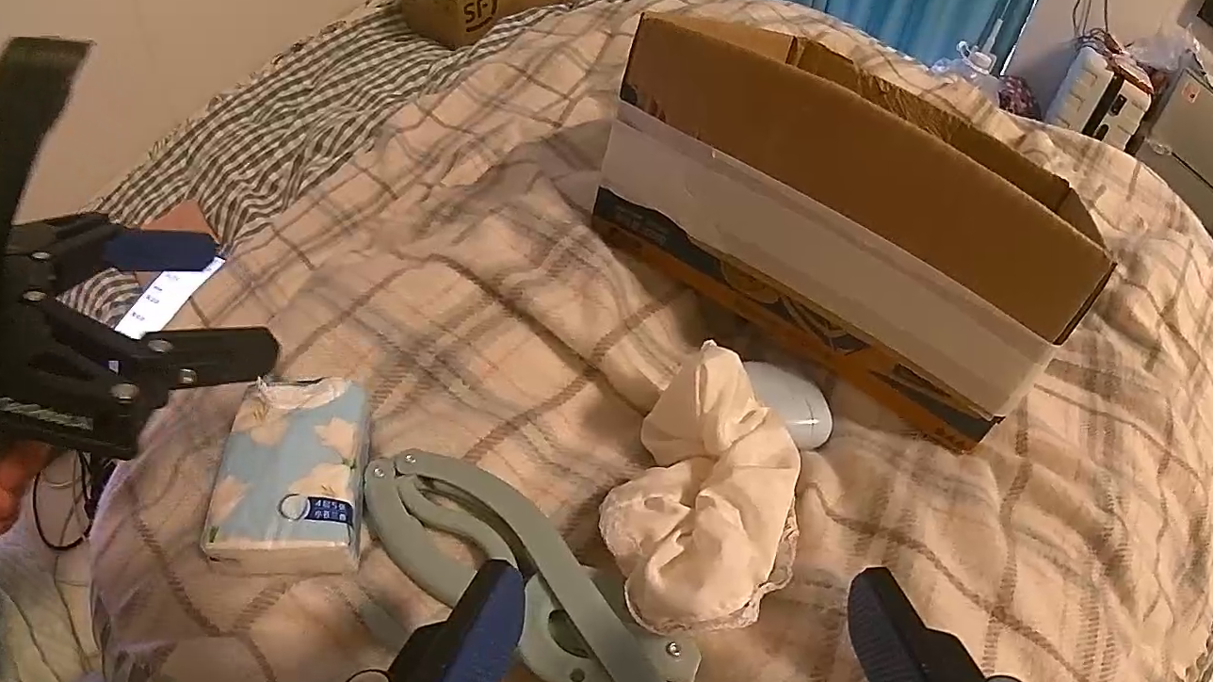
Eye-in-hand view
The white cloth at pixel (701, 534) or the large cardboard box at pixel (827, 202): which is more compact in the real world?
The white cloth.
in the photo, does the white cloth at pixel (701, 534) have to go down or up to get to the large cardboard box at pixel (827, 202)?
Up.
